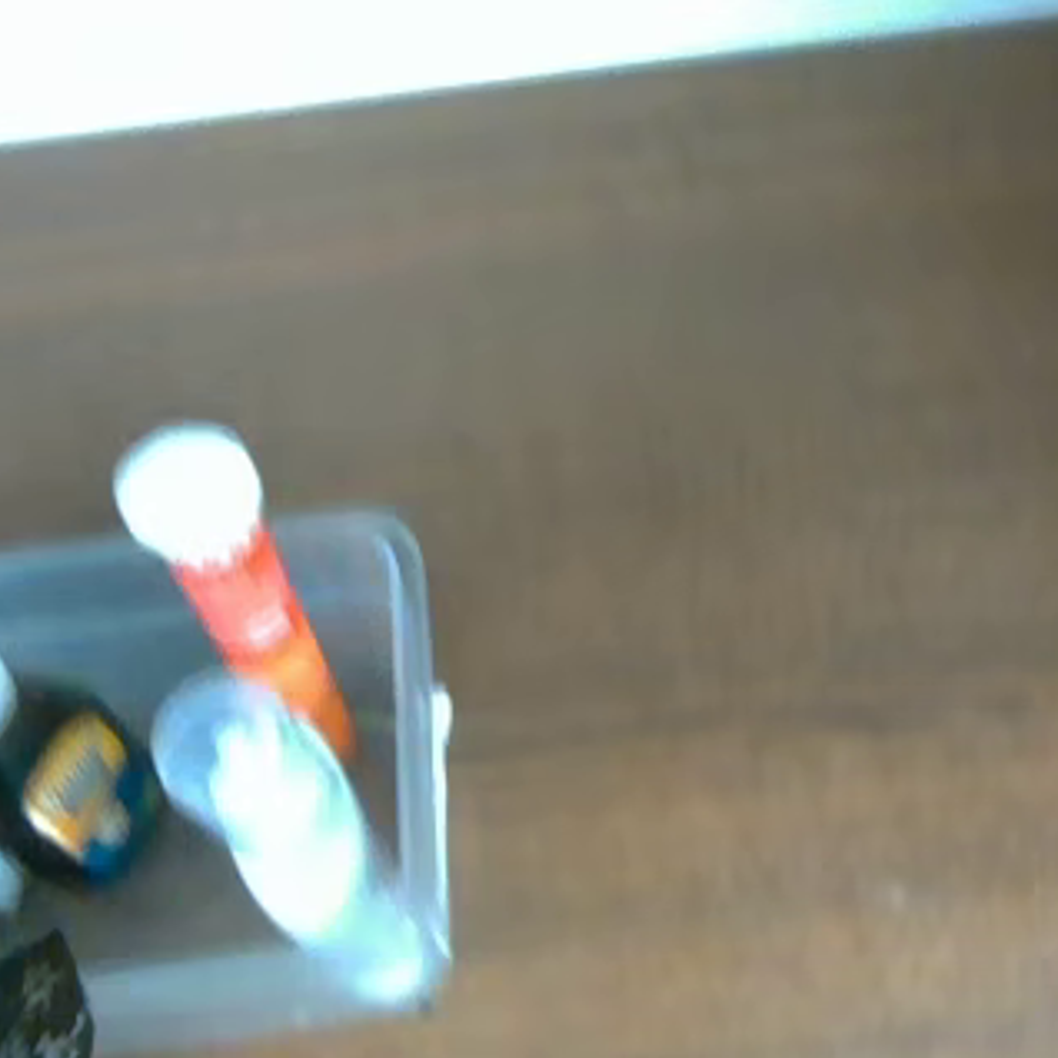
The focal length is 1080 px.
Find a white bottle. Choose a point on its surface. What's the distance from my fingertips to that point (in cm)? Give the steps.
Where the fingertips would meet: pixel (596, 991), depth ≈ 9.5 cm
White bottle: pixel (257, 783), depth ≈ 24.2 cm
Ahead = object depth - fingertip depth = 24.2 - 9.5 = 14.7 cm
Right of the fingertips ≈ -7.6 cm
Down from the fingertips ≈ 0.8 cm
Straight-line distance = sqrt(ahead^2 + right^2 + down^2) = sqrt(14.7^2 + (-7.6)^2 + 0.8^2) = 16.6 cm
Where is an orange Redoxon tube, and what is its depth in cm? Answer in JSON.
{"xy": [184, 480], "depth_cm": 27.5}
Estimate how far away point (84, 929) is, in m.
0.357
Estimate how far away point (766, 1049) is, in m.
0.329
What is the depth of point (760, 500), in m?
0.442
